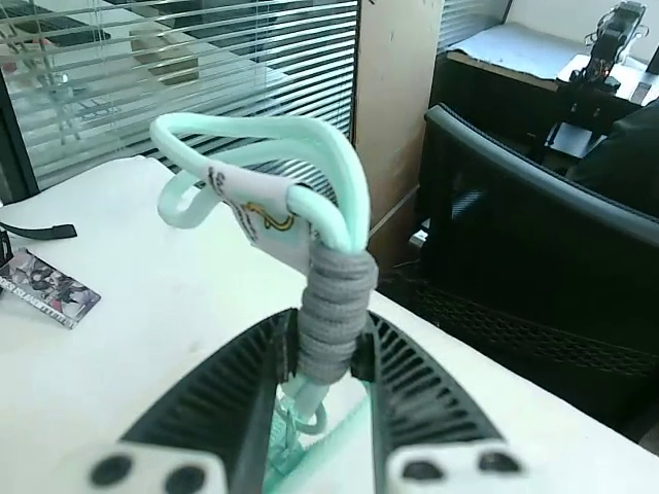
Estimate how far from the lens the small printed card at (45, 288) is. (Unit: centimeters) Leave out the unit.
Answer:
49.6
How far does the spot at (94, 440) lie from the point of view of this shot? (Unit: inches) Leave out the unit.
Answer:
15.8
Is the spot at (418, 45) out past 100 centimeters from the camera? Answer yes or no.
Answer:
yes
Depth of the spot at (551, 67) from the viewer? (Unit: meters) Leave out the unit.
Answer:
1.432
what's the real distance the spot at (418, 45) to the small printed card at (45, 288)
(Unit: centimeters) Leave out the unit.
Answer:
106.4
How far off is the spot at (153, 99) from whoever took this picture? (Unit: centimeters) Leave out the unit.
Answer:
76.3
